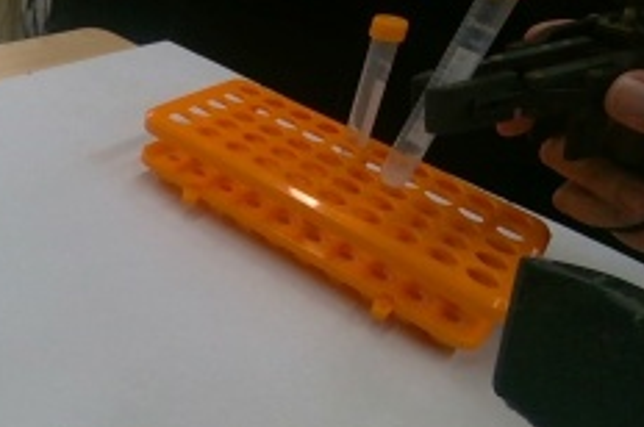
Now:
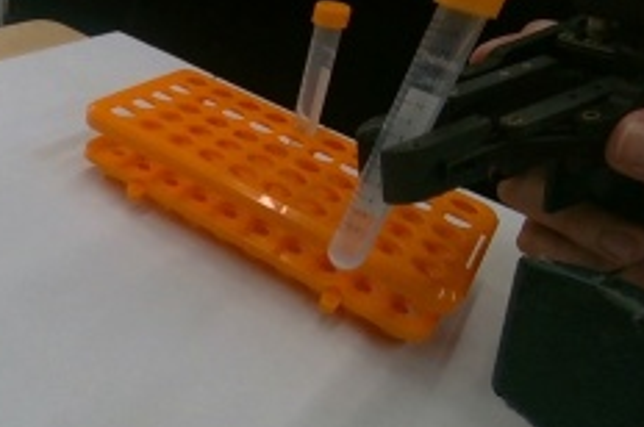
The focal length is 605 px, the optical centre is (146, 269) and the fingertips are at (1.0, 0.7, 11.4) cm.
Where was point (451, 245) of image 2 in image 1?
[504, 257]
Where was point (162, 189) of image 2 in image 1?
[217, 195]
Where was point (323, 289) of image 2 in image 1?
[375, 296]
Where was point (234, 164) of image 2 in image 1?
[288, 172]
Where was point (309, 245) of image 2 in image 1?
[361, 252]
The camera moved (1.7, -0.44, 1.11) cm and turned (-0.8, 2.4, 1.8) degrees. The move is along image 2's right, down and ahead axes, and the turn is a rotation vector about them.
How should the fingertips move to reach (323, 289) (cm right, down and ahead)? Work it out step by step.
Match in image 1: (375, 296)
Lens distortion: small
With the camera's turn undone = (375, 296) rotated by (0.8, -2.4, -1.8) degrees = (347, 281)
Parallax in x = 347 - 323 = 24 px
Pixels from centre = 347 - 146 = 201 px
Depth = (focal length * move right - pixels from centre * move ahead) / parallax = (605 * 1.7 - 201 * 1.11) / 24 = (1028.5 - 223.11) / 24 = 805.39 / 24 = 33.6 cm
Right of the camera = (x - centre x) * depth / focal length = (323 - 146) * 33.6 / 605 = 9.8 cm
Down from the camera = (y - centre y) * depth / focal length = (289 - 269) * 33.6 / 605 = 1.1 cm
Offset = (right, down, depth) - fingertips = (9.8, 1.1, 33.6) - (1.0, 0.7, 11.4) = (8.8, 0.4, 22.2) cm
Between the fingers? no
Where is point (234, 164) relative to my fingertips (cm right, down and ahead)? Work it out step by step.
Match in image 1: (288, 172)
Lens distortion: small
With the camera's turn undone = (288, 172) rotated by (0.8, -2.4, -1.8) degrees = (259, 160)
Parallax in x = 259 - 234 = 25 px
Pixels from centre = 259 - 146 = 113 px
Depth = (focal length * move right - pixels from centre * move ahead) / parallax = (605 * 1.7 - 113 * 1.11) / 25 = (1028.5 - 125.43) / 25 = 903.07 / 25 = 36.1 cm
Right of the camera = (x - centre x) * depth / focal length = (234 - 146) * 36.1 / 605 = 5.3 cm
Down from the camera = (y - centre y) * depth / focal length = (164 - 269) * 36.1 / 605 = -6.3 cm
Offset = (right, down, depth) - fingertips = (5.3, -6.3, 36.1) - (1.0, 0.7, 11.4) = (4.3, -7.0, 24.7) cm
Between the fingers? no
